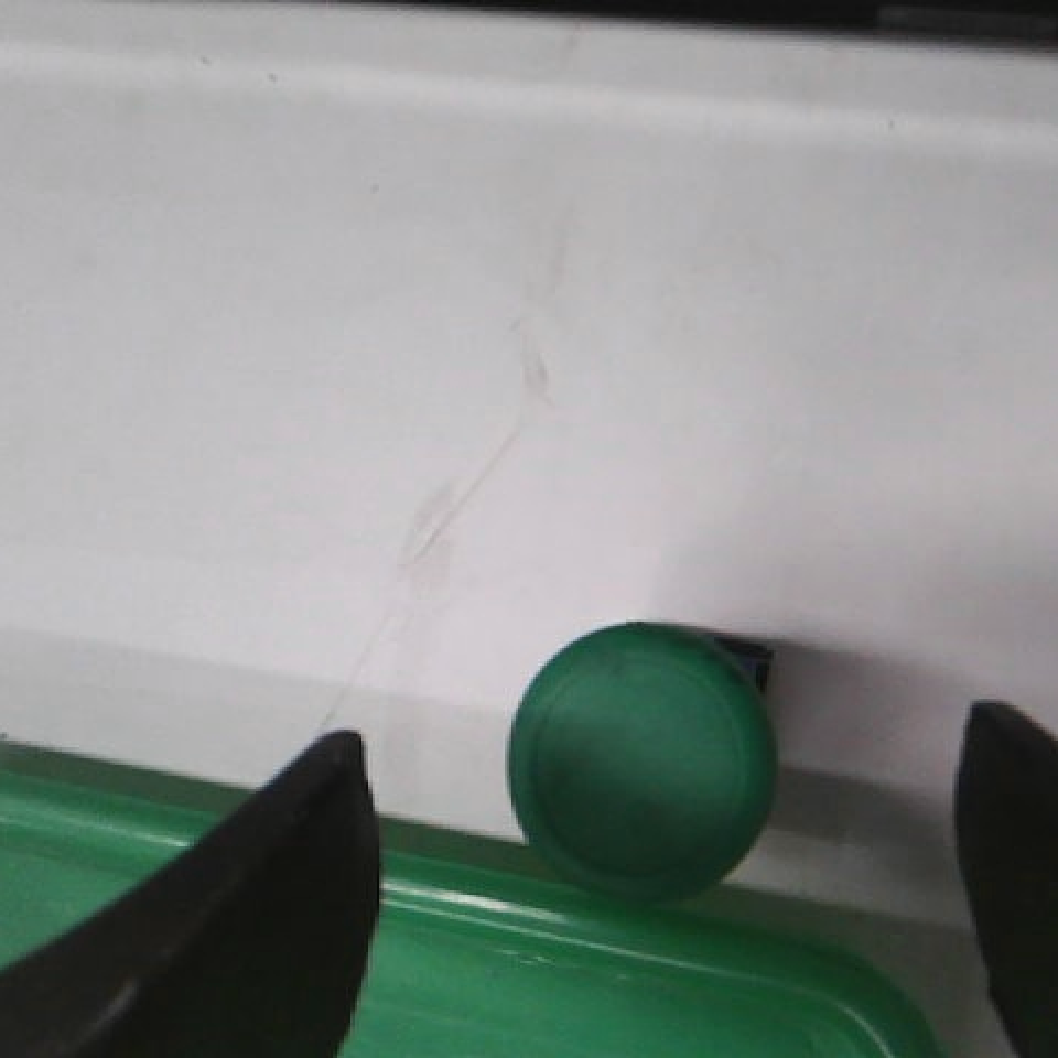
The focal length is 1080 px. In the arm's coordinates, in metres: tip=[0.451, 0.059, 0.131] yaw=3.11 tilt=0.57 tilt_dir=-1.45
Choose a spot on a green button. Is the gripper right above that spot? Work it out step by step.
Green button: at (640, 739)
Where the gripper would land: (708, 784)
Offset right in the picture ≈ -0.009 m
Offset up in the picture ≈ 0.006 m
Picture right, in the arm's axes = (cos(yaw), sin(yaw)) = (cos(3.11), sin(3.11)) = (-1.000, 0.032)
Picture up, in the arm's axes = (-sin(yaw), cos(yaw)) = (-0.032, -1.000)
Move = offset right × picture right + offset up × picture up = -0.009 × (-1.000, 0.032) + 0.006 × (-0.032, -1.000) = (0.009, -0.006) m
New position = tip + move = (0.451, 0.059) + (0.009, -0.006) = (0.460, 0.053) m
Distance to move = √(0.009² + (-0.006)²) = 0.011 m
Lined up (within 0.02 m)? 0.011 < 0.02, so yes
